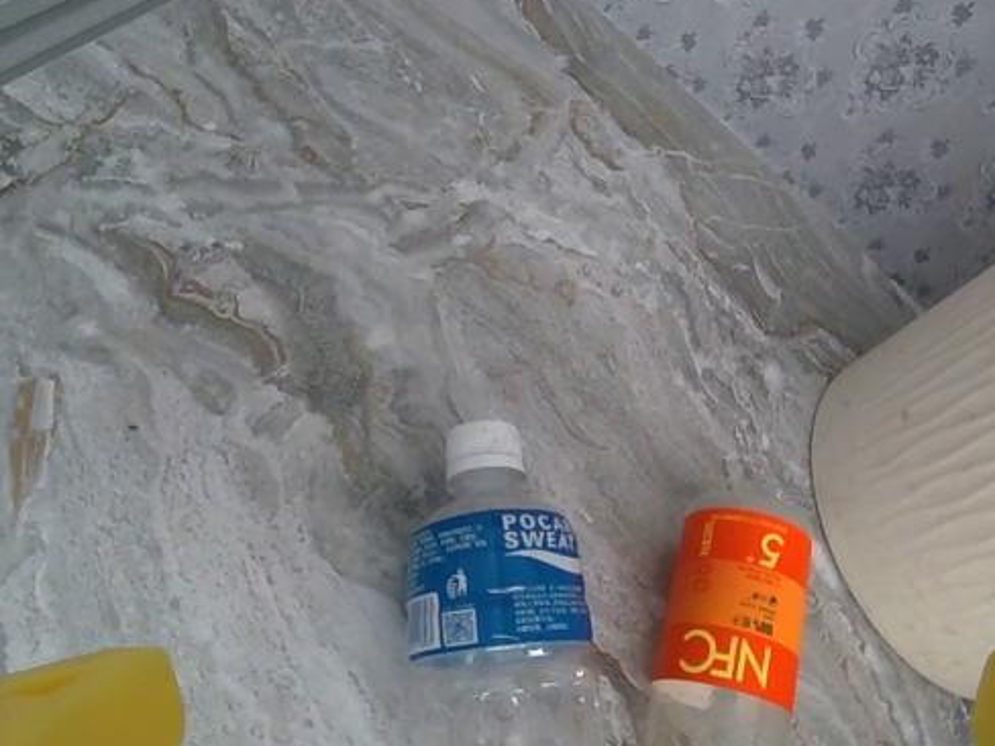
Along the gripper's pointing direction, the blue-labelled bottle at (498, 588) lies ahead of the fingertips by 14.9 centimetres.
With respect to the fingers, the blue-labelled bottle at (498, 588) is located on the left.
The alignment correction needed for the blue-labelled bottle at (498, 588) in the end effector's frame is 2.6 centimetres to the left and 10.6 centimetres down.
